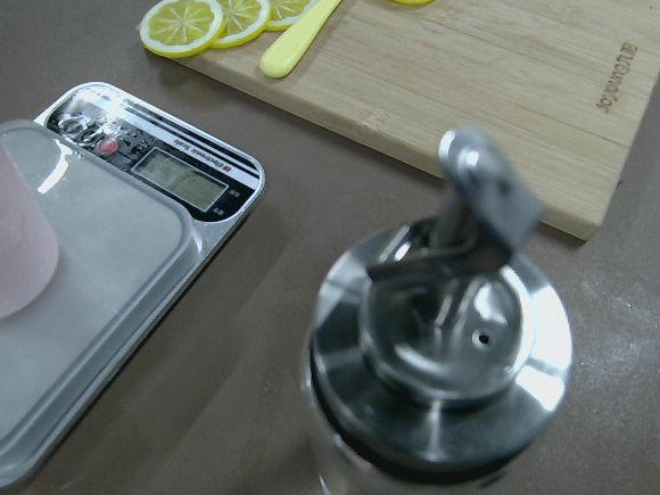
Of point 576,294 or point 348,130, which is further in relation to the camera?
point 348,130

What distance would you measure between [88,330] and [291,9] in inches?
10.07

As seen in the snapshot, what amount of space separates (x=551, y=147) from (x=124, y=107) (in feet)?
0.850

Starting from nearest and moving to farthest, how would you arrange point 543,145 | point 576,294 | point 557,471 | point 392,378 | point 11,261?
point 392,378 < point 11,261 < point 557,471 < point 576,294 < point 543,145

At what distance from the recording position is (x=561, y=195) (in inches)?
11.60

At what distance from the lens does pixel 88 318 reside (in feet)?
0.786

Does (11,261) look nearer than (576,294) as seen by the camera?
Yes

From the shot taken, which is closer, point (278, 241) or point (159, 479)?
point (159, 479)

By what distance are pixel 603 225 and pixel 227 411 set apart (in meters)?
0.233

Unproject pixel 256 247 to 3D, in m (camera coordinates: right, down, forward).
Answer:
(-0.042, 0.000, 0.299)

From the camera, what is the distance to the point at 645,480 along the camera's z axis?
9.30 inches

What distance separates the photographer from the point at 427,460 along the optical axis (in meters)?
0.092

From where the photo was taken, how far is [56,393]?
223 mm

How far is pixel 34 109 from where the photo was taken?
354 millimetres

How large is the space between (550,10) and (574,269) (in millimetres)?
199

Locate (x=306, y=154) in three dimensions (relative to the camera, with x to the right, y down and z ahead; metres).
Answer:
(-0.015, -0.059, 0.332)

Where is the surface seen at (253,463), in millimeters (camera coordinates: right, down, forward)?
(-35, 100, 243)

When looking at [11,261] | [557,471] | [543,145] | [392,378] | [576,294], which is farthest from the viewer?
[543,145]

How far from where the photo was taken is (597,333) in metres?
0.271

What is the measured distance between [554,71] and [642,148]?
2.92 inches

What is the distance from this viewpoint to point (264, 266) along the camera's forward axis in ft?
0.960

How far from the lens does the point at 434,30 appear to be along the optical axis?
1.190 ft

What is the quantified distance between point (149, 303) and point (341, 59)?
0.666 feet
